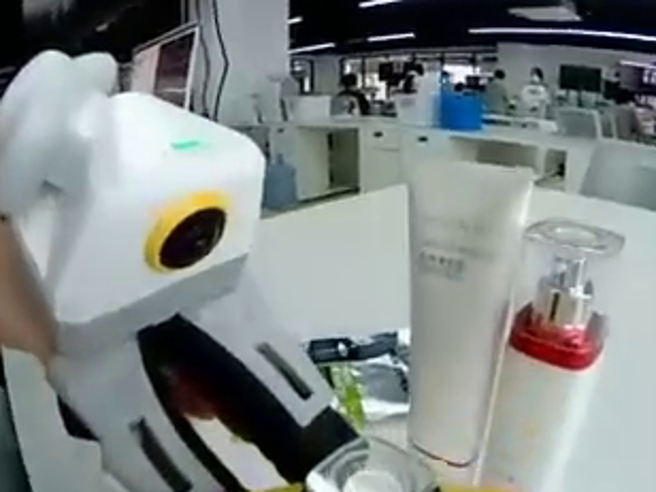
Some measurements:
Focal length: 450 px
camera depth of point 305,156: 391.8 cm
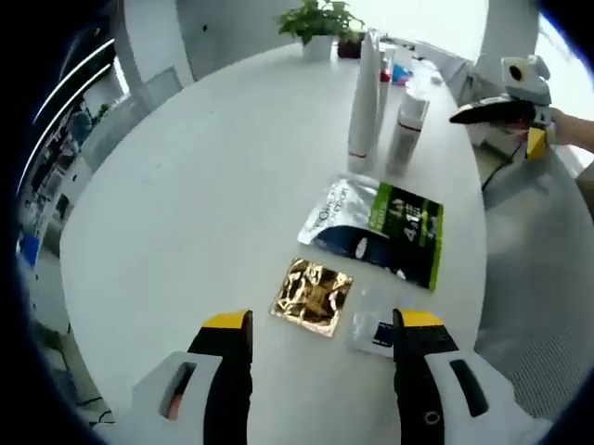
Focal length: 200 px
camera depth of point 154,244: 21.1 cm
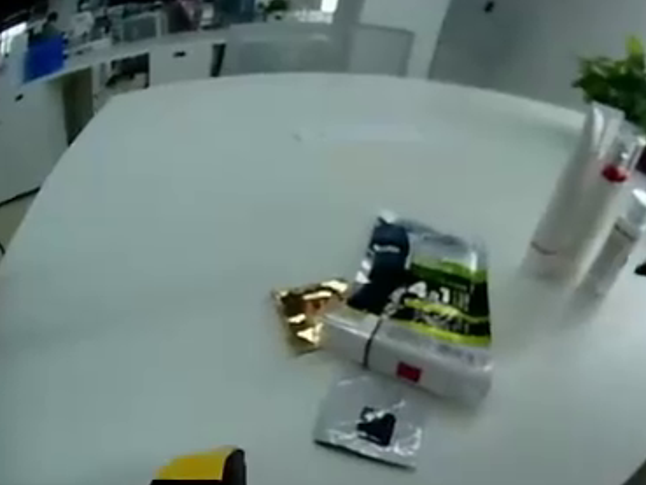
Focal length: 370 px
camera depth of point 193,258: 33.3 cm
